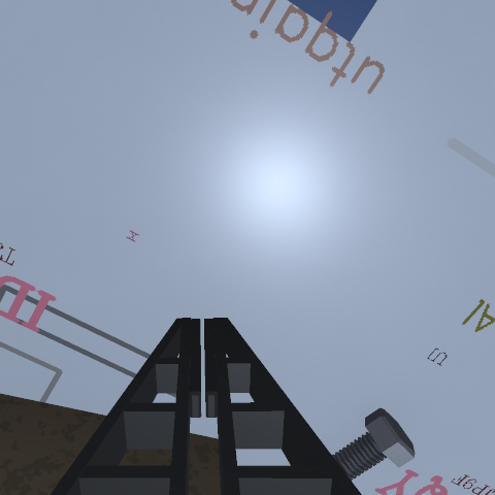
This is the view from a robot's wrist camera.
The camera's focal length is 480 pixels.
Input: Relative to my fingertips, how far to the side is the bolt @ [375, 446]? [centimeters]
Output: Right by 4.6 centimeters
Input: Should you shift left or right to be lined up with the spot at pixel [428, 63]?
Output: Right
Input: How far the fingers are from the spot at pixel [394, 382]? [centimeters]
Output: 5.6 centimeters
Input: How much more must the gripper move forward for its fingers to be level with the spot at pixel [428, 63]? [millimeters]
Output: 6 millimeters
